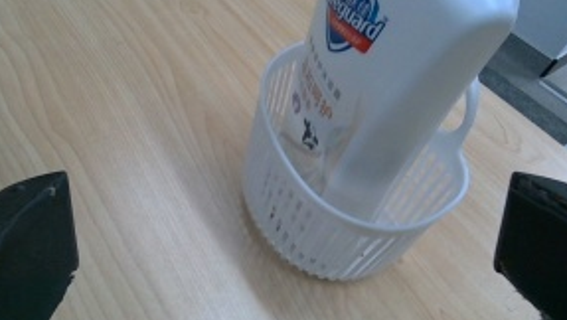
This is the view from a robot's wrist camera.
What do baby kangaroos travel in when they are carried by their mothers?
Baby kangaroos travel in their mother's pouch.
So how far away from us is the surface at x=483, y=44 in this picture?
5.9 inches.
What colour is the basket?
The basket is white.
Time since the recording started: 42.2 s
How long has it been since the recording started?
It has been 42.2 seconds since the recording started.
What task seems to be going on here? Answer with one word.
Grasping
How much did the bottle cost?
Can't tell from the photo.
